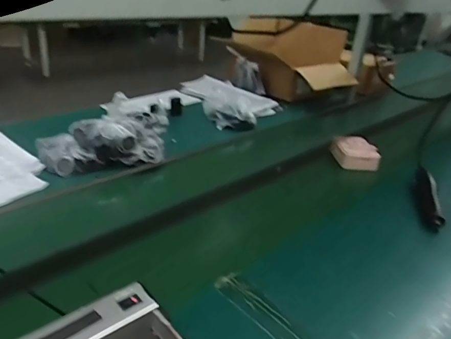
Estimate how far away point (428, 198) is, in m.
0.896
